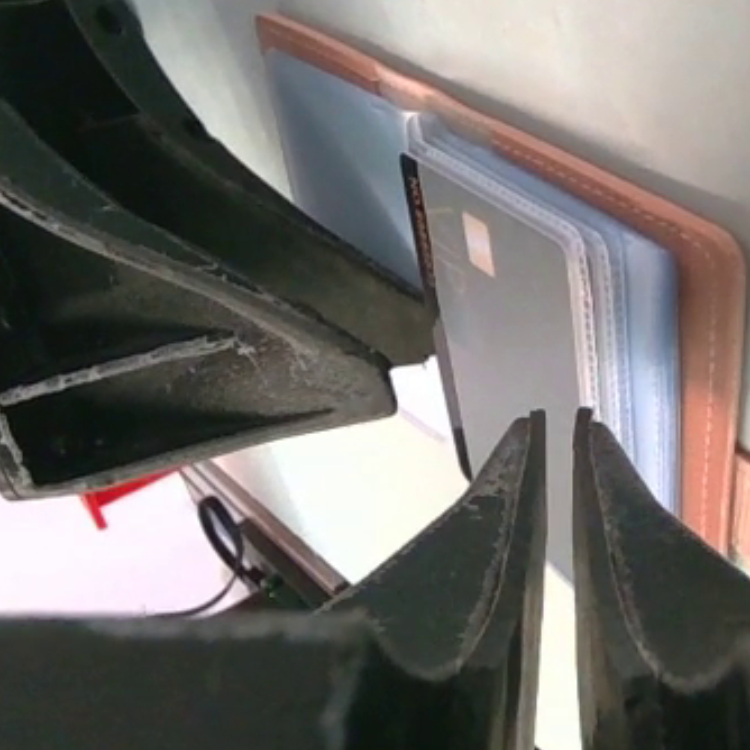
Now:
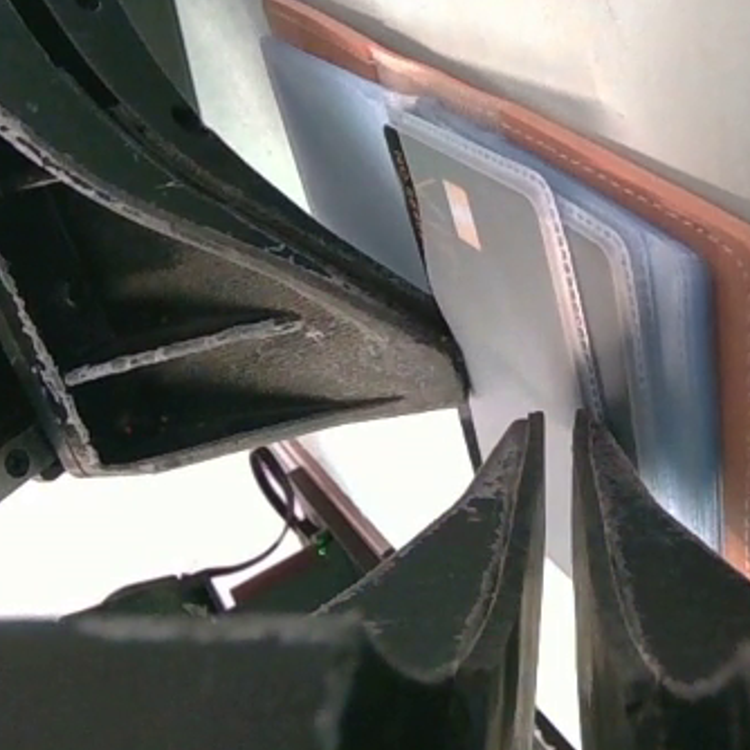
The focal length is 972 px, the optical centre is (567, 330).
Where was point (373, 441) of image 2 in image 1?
[332, 466]
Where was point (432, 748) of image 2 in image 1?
on the gripper
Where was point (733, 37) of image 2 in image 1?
[650, 30]
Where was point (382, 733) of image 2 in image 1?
on the gripper
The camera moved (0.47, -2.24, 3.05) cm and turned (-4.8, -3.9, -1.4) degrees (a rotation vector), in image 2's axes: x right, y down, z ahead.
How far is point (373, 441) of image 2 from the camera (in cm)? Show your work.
In image 1: (332, 466)
Lens distortion: small
With the camera's turn undone = (332, 466) rotated by (4.8, 3.9, 1.4) degrees = (400, 378)
Parallax in y = 378 - 441 = -63 px
Pixels from centre = 378 - 330 = 48 px
Depth = (focal length × move down - pixels from centre × move ahead) / parallax = (972 × (-2.24) - 48 × 3.05) / (-63) = (-2177.28 - 146.4) / (-63) = -2323.68 / (-63) = 36.9 cm
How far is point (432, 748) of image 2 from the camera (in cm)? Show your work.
In image 1: it moves with the camera, so can't triangulate
Estimated depth ≈ 4.5 cm
